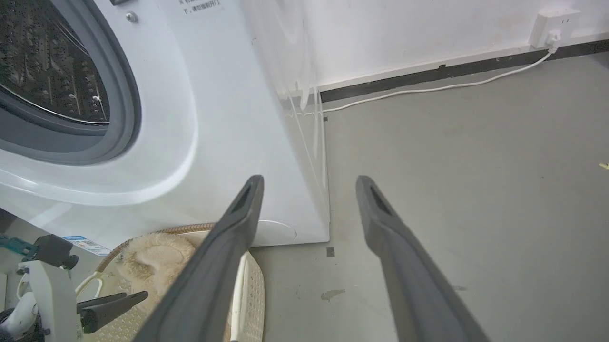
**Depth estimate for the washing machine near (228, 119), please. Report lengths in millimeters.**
244 mm.

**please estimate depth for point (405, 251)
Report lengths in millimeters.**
73 mm.

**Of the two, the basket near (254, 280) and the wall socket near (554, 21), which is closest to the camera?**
The basket.

